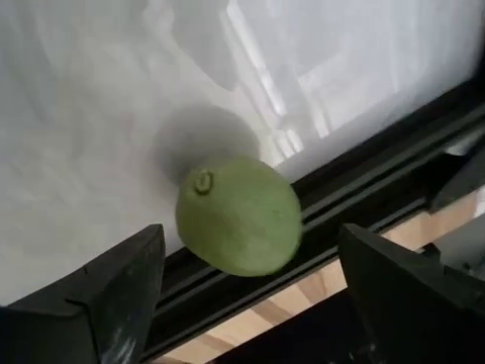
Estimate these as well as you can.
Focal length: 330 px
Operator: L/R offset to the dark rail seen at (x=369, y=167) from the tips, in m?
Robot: The TCP must translate sideways to align with the dark rail seen at (x=369, y=167), by 0.074 m right.
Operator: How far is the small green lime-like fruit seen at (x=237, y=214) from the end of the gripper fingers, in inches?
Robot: Straight-line range from the fingertips to the small green lime-like fruit seen at (x=237, y=214): 0.6 in.
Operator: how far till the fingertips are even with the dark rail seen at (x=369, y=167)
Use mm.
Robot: Along the gripper's pointing direction, the dark rail seen at (x=369, y=167) lies ahead of the fingertips by 82 mm.
